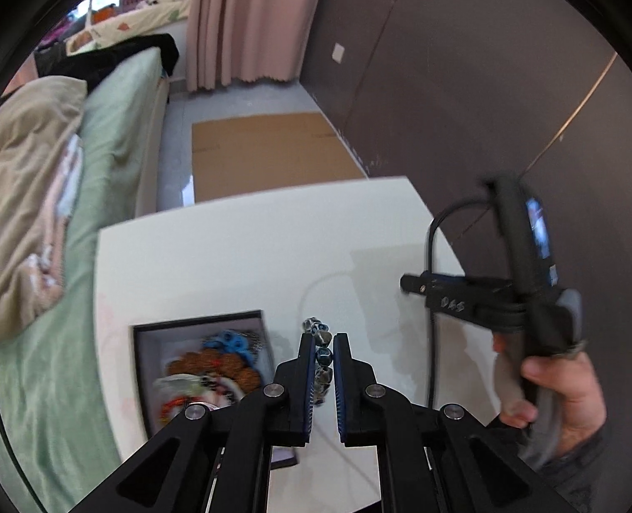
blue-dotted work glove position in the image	not in the image
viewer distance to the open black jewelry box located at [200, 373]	16.8cm
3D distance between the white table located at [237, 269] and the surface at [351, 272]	11.9cm
